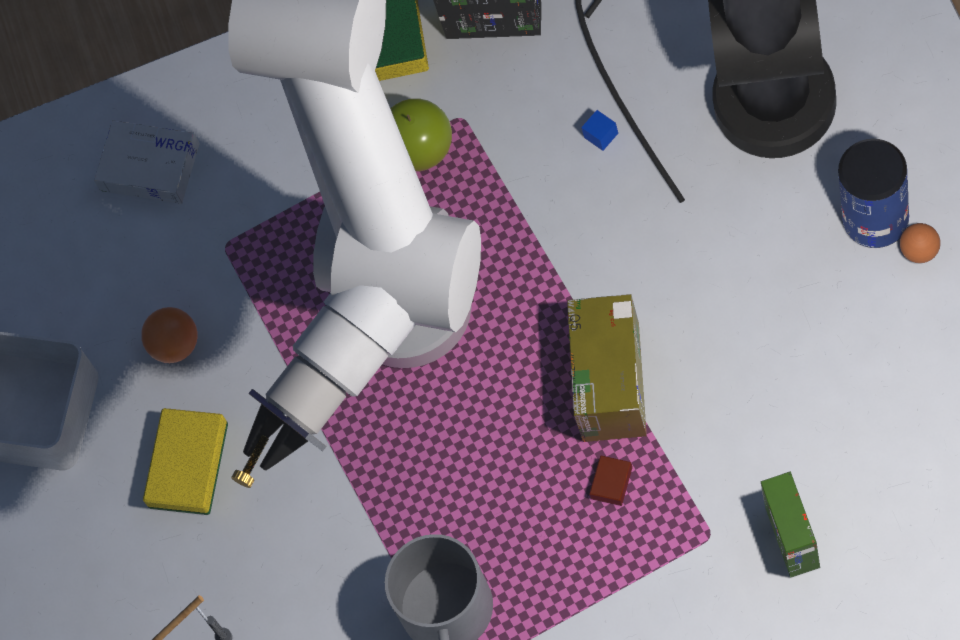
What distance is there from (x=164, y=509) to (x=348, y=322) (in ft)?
1.585

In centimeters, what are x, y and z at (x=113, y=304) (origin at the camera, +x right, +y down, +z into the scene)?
(-37.7, -1.6, 311.6)

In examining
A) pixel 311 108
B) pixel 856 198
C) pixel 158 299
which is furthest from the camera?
pixel 158 299

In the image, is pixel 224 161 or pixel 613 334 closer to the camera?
pixel 613 334

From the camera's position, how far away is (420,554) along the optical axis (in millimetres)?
2912

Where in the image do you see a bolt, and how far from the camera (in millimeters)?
(218, 630), 2693 millimeters

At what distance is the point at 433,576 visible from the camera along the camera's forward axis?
9.670ft

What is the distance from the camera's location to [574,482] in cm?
296.7

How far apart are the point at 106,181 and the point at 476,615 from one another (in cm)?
63.1

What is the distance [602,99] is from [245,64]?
2.148 feet

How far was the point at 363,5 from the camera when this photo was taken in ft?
8.288

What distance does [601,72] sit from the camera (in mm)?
3128

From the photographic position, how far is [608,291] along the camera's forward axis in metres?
3.039

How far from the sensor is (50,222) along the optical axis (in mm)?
3163

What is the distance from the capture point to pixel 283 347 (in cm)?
306.8

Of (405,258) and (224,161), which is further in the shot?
(224,161)

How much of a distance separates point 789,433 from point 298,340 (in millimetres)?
566

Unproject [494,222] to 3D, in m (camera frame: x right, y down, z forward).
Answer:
(0.015, -0.099, 3.086)
